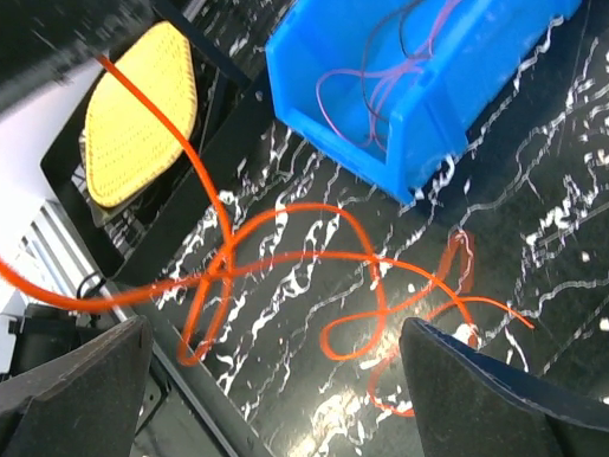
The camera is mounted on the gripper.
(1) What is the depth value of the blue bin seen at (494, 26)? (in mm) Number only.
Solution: 314
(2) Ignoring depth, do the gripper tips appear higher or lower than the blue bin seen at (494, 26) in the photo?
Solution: lower
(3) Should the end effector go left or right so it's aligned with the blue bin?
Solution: right
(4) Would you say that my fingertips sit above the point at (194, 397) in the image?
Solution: yes
